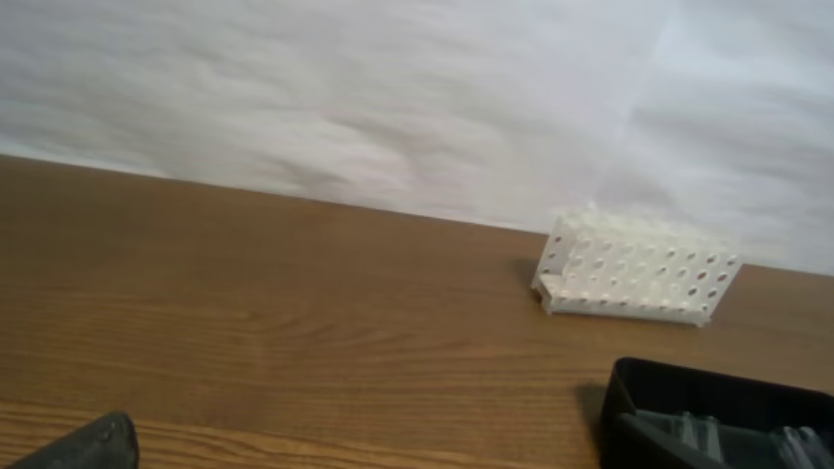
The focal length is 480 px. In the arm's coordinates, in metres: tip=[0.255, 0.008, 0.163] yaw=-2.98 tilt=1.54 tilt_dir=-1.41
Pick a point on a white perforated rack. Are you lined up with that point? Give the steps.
White perforated rack: at (636, 267)
Going straight down, the gripper lands: below the image
Offset right in the image ≈ 0.256 m
Offset up in the image ≈ 0.350 m
Image right, in the arm's axes = (cos(yaw), sin(yaw)) = (cos(-2.98), sin(-2.98)) = (-0.987, -0.161)
Image up, in the arm's axes = (-sin(yaw), cos(yaw)) = (0.161, -0.987)
Move = offset right × image right + offset up × image up = 0.256 × (-0.987, -0.161) + 0.350 × (0.161, -0.987) = (-0.196, -0.387) m
Goal = tip + move = (0.255, 0.008) + (-0.196, -0.387) = (0.059, -0.379) m
Distance to move = √((-0.196)² + (-0.387)²) = 0.434 m
Lined up (within 0.02 m)? 0.434 ≥ 0.02, so no
